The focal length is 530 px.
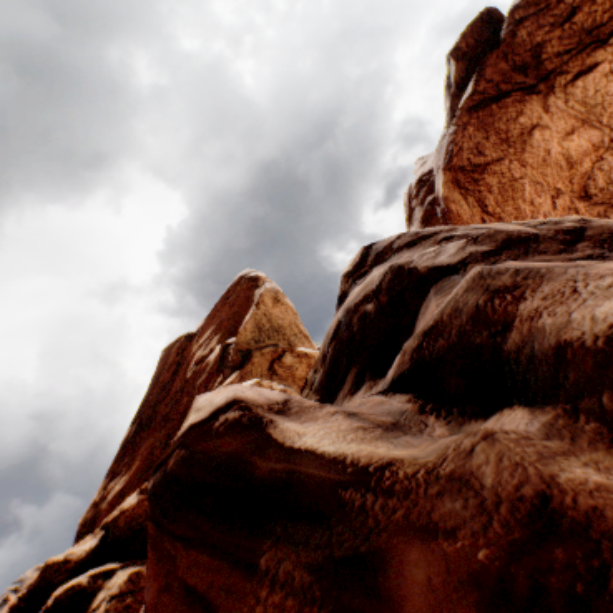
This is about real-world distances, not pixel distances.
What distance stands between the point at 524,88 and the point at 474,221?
7.52 meters

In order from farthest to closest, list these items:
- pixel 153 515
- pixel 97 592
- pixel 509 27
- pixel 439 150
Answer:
pixel 439 150 > pixel 509 27 > pixel 97 592 > pixel 153 515

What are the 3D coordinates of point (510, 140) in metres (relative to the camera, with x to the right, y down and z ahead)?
(10.68, -8.77, 26.81)

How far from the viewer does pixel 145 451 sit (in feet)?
82.9

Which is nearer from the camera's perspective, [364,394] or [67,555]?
[364,394]

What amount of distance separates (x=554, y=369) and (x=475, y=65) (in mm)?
31531

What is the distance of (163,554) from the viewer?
19.0ft

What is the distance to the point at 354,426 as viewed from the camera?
19.2ft

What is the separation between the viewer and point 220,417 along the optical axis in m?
6.29

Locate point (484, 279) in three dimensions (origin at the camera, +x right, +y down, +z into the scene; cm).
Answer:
(212, -34, 632)

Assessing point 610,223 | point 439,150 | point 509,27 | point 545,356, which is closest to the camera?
point 545,356

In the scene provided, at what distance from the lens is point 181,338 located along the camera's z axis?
28.6m

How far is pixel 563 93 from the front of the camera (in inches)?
994

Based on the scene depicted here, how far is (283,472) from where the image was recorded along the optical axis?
5.34m

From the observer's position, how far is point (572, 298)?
5.08 metres

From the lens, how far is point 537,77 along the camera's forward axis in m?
26.7

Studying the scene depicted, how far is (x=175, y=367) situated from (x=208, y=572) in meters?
23.4

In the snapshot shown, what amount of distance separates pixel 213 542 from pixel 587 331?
12.8 ft

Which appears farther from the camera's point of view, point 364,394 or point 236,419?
point 364,394

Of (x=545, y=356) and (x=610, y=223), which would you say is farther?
(x=610, y=223)

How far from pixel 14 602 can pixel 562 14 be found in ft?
110

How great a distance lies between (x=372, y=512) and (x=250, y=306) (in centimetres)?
2114

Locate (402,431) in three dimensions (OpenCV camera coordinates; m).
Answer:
(1.02, 1.29, 5.80)
